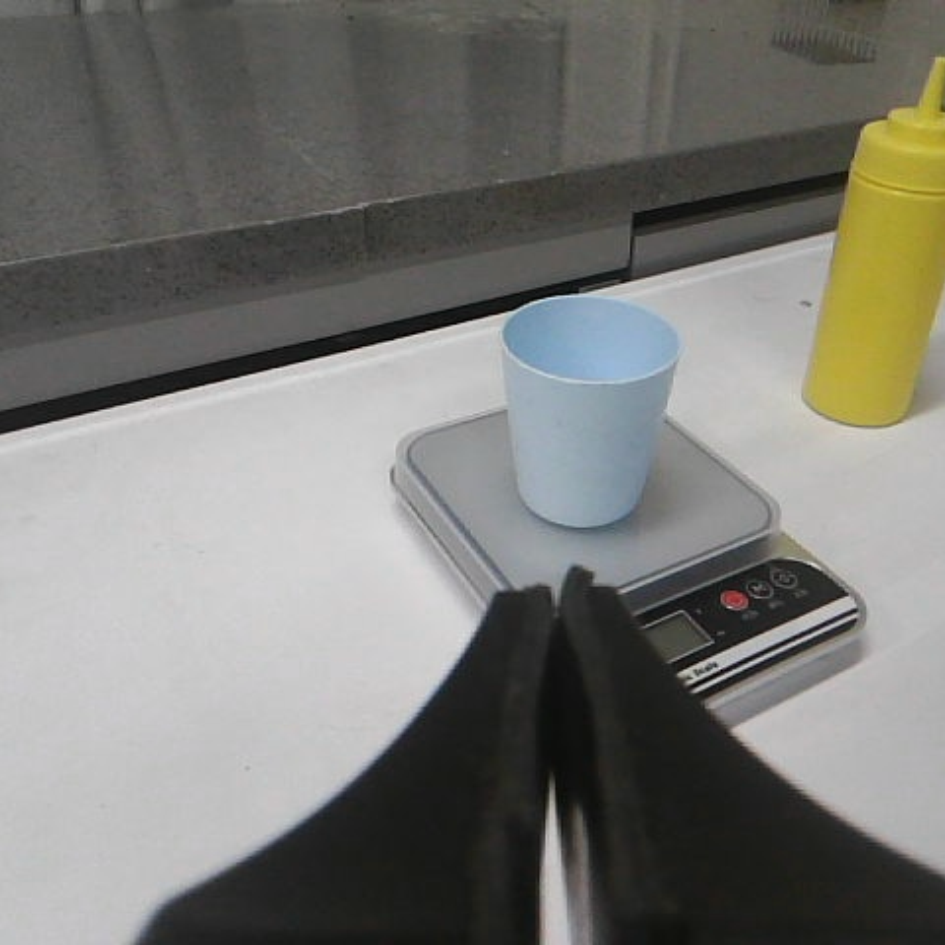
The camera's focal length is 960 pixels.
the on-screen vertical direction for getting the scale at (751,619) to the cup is up
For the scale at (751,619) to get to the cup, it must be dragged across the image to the left.
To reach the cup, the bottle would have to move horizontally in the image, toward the left.
